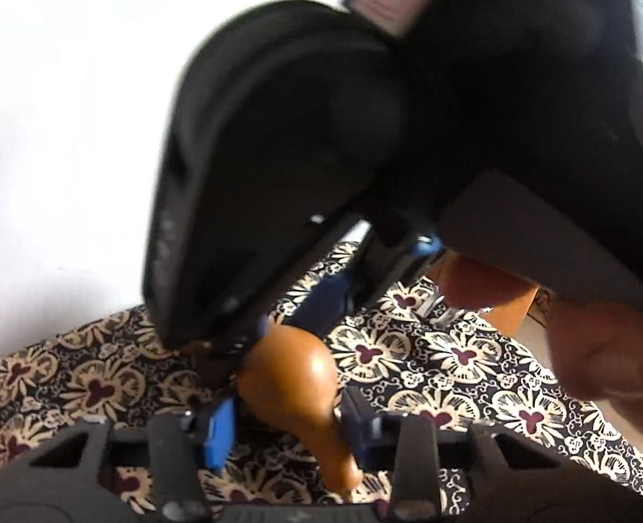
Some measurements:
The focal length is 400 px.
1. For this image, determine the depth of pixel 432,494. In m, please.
0.063 m.
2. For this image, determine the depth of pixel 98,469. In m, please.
0.063 m.
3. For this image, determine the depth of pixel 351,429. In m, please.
0.109 m.
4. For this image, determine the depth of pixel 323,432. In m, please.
0.117 m.
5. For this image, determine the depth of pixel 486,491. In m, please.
0.062 m.
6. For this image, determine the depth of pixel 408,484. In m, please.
0.066 m.
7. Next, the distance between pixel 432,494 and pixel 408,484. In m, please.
0.005 m.
